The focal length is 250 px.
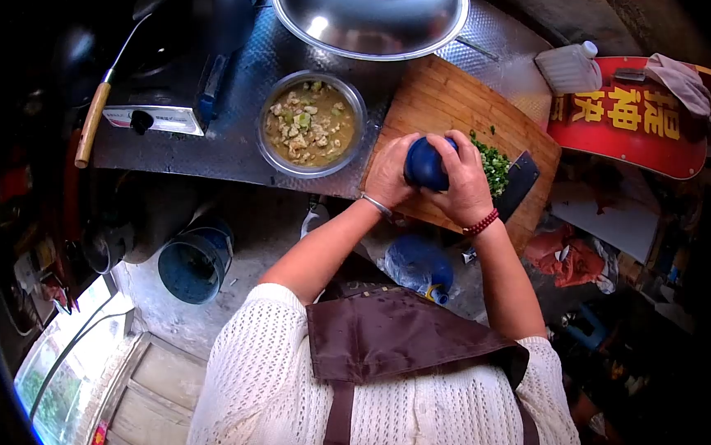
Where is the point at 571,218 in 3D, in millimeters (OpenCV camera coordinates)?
(1279, -41, 1091)

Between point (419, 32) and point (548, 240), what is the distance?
1.405 metres

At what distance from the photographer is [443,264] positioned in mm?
1013

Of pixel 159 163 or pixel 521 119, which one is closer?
pixel 159 163

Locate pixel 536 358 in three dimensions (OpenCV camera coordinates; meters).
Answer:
(0.232, 0.173, 0.226)

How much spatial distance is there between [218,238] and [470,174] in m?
1.016

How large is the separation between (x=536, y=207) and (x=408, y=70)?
0.450 metres

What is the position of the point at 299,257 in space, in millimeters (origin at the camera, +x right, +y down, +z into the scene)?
(-74, 46, 324)

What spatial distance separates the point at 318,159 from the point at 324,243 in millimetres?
161

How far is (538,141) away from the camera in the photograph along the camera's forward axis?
469 millimetres

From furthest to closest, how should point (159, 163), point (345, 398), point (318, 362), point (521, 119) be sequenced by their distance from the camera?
1. point (521, 119)
2. point (159, 163)
3. point (318, 362)
4. point (345, 398)

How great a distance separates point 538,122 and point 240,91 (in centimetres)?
67.9

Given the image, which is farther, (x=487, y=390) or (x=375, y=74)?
(x=375, y=74)

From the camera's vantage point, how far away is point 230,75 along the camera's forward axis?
0.376 metres

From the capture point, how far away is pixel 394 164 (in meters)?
0.399

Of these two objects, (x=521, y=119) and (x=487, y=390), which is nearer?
(x=487, y=390)

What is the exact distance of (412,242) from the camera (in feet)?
3.600

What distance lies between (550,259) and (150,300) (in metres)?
2.608

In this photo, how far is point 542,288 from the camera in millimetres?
1591

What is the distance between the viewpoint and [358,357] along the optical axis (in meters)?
0.193

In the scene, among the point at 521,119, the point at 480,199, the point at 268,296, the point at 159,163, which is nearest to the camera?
the point at 268,296

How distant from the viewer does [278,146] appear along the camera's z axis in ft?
1.339

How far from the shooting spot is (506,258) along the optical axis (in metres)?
0.309
